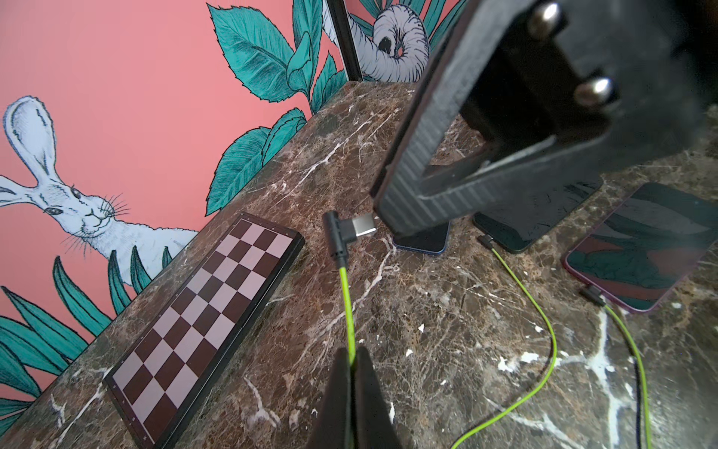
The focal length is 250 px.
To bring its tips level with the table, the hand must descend 197 mm.
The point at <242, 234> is 29 mm above the table.
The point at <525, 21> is 265 mm above the table.
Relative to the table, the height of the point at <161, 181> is 98 mm.
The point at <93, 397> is 0 mm above the table.
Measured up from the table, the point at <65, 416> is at 0 mm.
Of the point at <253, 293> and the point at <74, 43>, the point at <74, 43> is higher.
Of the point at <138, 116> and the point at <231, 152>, the point at <138, 116> is higher.
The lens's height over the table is 298 mm.
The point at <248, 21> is 215 mm above the table.
